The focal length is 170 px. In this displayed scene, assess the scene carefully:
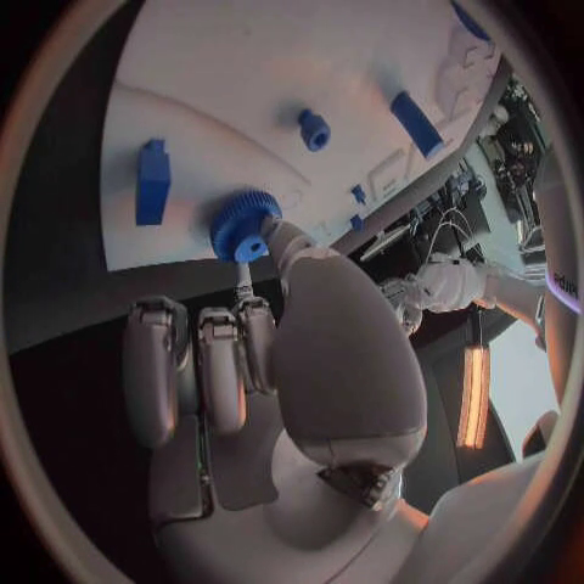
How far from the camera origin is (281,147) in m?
0.09

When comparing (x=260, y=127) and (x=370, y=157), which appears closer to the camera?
(x=260, y=127)

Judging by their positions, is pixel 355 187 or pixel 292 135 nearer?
pixel 292 135

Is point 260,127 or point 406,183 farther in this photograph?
point 406,183

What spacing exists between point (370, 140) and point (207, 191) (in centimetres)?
14.3

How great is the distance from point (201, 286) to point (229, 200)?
0.15 meters

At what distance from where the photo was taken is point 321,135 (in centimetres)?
6.6

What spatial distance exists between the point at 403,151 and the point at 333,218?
0.13 meters

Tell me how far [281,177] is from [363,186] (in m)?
0.14

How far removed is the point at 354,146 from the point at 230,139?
10.5cm

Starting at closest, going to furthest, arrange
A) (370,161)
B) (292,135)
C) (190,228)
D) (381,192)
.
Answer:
(292,135) → (190,228) → (370,161) → (381,192)

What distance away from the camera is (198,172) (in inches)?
3.02

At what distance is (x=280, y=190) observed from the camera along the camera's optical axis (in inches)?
5.12

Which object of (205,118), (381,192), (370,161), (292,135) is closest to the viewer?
(205,118)

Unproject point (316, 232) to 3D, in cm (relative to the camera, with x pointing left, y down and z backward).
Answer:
(-4.8, -7.7, -26.4)

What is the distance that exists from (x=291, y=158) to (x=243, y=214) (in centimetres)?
4.8

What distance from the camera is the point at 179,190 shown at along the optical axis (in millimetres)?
79

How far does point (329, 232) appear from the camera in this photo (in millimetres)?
293

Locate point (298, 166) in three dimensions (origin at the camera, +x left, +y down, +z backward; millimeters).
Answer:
(-8, -76, -112)

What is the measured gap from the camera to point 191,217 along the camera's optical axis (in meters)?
0.10

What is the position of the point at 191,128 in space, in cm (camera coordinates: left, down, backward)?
(4.5, -6.0, -5.4)

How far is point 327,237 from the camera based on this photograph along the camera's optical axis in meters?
0.32

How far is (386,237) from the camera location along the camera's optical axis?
1.41 meters
